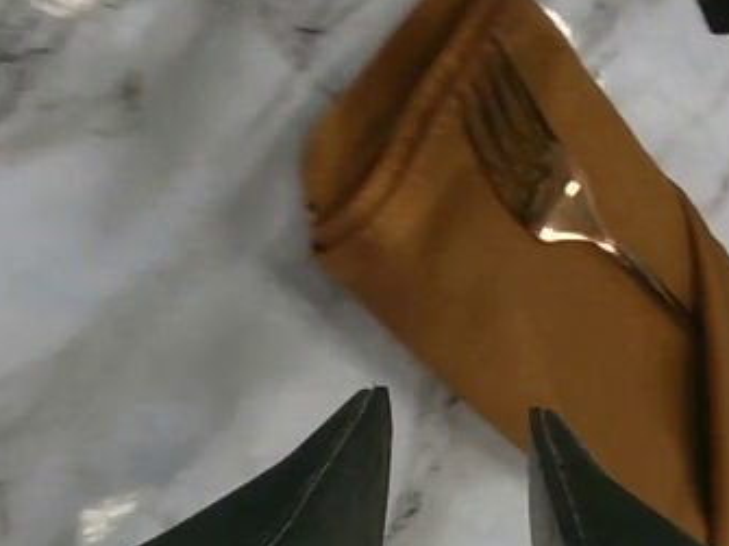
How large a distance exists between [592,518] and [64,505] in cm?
13.2

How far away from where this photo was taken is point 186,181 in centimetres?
19.0

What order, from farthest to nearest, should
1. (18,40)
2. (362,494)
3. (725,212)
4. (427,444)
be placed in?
(725,212)
(427,444)
(18,40)
(362,494)

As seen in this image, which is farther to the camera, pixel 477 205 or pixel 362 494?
pixel 477 205

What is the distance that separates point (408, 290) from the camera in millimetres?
191

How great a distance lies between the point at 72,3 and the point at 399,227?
7.8cm

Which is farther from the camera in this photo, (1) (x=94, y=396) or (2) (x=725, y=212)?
(2) (x=725, y=212)

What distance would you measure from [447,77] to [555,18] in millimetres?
48

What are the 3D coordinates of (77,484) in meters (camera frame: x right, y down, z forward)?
(-0.059, 0.044, 0.186)

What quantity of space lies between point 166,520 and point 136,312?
4.7 cm

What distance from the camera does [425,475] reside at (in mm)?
219

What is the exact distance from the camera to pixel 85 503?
0.187 meters

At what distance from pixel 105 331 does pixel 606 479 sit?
120 millimetres

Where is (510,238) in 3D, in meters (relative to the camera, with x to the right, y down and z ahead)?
(0.036, -0.008, 0.206)

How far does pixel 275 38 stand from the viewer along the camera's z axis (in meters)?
0.195

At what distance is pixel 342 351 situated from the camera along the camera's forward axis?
0.207 meters

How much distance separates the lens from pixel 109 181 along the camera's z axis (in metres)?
0.184

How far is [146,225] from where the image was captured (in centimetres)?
18.7

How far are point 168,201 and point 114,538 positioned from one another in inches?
2.89

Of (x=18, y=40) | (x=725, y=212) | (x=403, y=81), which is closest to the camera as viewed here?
(x=18, y=40)

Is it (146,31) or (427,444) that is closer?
(146,31)

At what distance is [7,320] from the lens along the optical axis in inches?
7.02

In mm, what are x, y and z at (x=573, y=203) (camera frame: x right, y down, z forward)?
(53, -18, 214)
